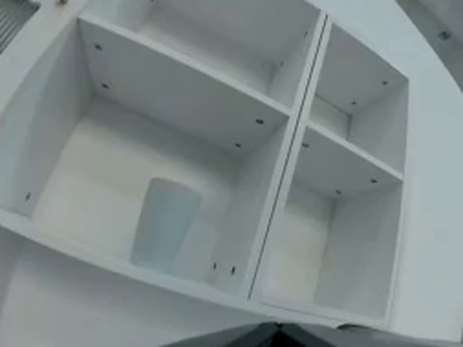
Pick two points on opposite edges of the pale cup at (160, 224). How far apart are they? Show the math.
Real size ~ 7.1 cm
Endpoints: (140, 219), (189, 233)
Size in pixels = sqrt((189 - 140)**2 + (233 - 219)**2) = 51 px
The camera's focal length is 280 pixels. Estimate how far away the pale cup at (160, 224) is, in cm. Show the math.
Depth = focal length * real size / size in pixels = 280 * 7.1 / 51 = 39.0 cm
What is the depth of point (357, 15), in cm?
102.8
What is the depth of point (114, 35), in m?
0.36
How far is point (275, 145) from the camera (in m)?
0.47
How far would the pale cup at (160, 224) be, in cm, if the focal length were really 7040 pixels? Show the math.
Depth = focal length * real size / size in pixels = 7040 * 7.1 / 51 = 980.1 cm
